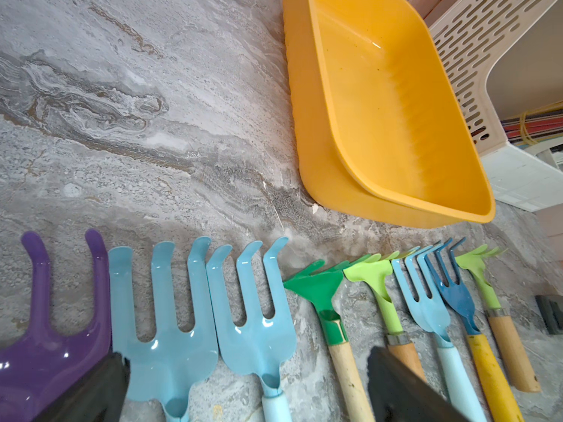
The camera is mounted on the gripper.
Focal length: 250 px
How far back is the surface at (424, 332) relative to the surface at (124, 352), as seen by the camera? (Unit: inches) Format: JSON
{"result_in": 6.2}
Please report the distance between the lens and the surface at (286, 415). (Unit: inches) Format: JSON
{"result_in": 6.5}
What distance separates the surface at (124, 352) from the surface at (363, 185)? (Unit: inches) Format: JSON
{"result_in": 7.9}
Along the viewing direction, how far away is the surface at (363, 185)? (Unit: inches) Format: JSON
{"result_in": 8.4}
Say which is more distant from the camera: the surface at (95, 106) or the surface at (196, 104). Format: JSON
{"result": "surface at (196, 104)"}
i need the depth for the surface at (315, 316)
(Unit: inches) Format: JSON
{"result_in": 8.9}
